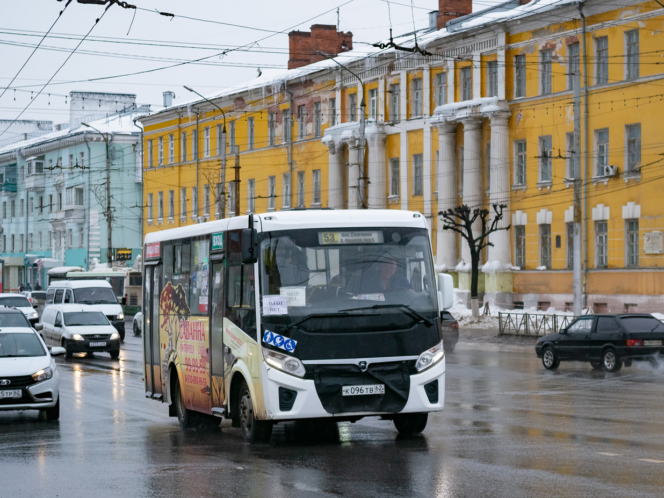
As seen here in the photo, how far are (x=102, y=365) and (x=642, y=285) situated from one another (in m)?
21.3

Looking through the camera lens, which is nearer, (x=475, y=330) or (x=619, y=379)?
(x=619, y=379)

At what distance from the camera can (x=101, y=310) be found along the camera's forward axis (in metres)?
36.5

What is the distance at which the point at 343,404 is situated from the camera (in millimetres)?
12516

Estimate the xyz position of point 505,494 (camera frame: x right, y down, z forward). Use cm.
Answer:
(145, 205, 934)

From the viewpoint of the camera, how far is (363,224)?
43.1 ft

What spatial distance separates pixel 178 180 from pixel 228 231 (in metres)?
64.9

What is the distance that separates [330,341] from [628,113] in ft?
109

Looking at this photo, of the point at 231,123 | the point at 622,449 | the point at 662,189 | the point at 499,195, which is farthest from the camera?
the point at 231,123

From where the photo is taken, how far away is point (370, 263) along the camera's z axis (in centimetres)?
1292

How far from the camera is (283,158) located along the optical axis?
65.8 meters

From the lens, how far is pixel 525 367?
27.5 m

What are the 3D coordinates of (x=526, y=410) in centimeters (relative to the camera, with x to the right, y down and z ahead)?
(297, 246, 1705)

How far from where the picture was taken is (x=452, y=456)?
11805 millimetres

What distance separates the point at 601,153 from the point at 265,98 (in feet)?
88.2

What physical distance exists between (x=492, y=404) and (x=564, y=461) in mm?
6949

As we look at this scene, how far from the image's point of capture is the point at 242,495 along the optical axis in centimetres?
962

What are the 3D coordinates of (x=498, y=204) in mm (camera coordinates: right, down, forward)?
(7221, -1908, 48427)

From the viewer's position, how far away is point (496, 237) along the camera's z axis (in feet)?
162

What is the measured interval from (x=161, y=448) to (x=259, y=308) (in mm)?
2164

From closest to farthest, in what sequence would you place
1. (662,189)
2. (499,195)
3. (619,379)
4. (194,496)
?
(194,496)
(619,379)
(662,189)
(499,195)

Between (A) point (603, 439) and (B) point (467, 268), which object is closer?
(A) point (603, 439)

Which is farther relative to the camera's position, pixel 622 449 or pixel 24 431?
pixel 24 431
